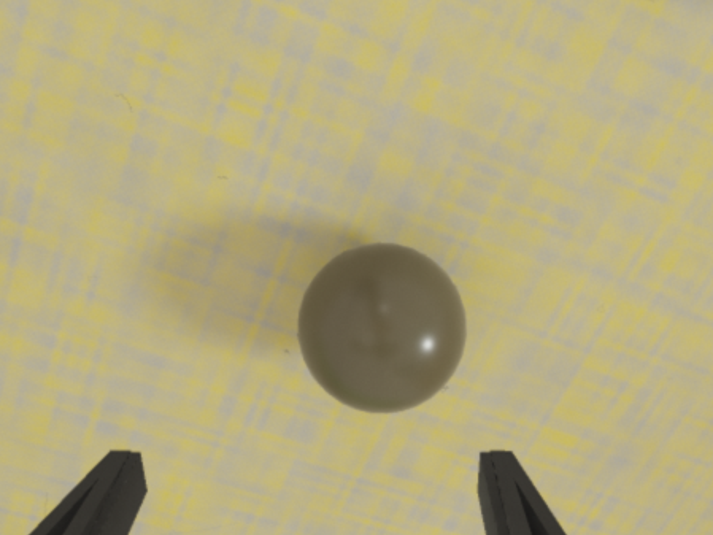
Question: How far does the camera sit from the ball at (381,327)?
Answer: About 0.134 metres.

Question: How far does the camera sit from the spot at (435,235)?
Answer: About 0.167 metres.

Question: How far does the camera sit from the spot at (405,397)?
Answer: About 0.141 metres.

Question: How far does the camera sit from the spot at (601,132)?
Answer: About 0.157 metres.

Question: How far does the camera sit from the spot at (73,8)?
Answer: About 0.141 metres.

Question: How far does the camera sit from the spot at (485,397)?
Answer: About 0.188 metres.

